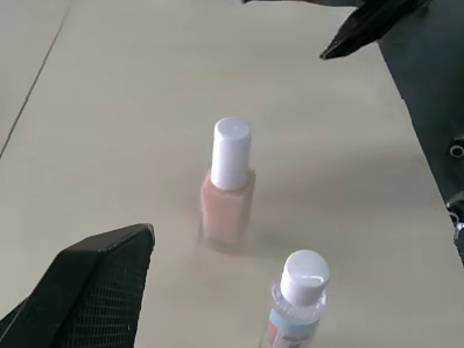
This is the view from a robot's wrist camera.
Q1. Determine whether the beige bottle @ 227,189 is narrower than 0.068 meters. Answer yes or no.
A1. Yes.

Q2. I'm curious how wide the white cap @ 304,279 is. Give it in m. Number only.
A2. 0.024

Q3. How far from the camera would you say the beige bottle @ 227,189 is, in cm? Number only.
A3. 30.3

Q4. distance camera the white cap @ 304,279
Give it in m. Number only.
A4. 0.225

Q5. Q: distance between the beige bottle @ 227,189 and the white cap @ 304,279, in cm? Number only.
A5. 9.9

